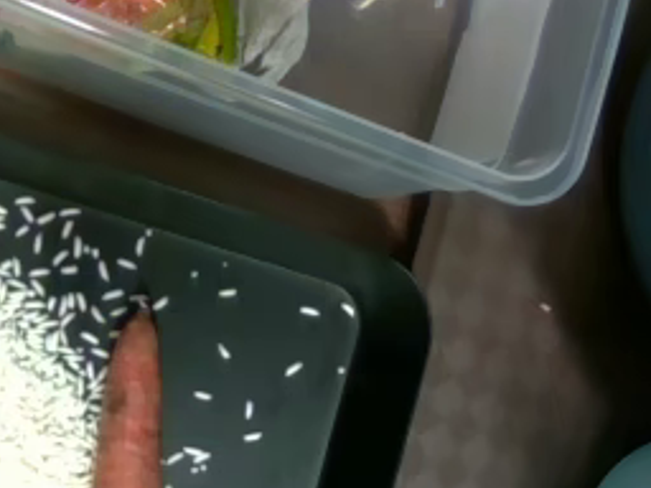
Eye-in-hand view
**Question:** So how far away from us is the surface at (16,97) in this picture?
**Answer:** 27.5 cm

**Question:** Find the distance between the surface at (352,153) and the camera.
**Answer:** 23.5 cm

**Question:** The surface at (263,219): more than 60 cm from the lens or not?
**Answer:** no

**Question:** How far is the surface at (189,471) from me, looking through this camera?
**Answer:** 28.2 cm

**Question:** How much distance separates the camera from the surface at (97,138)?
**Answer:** 28.3 cm

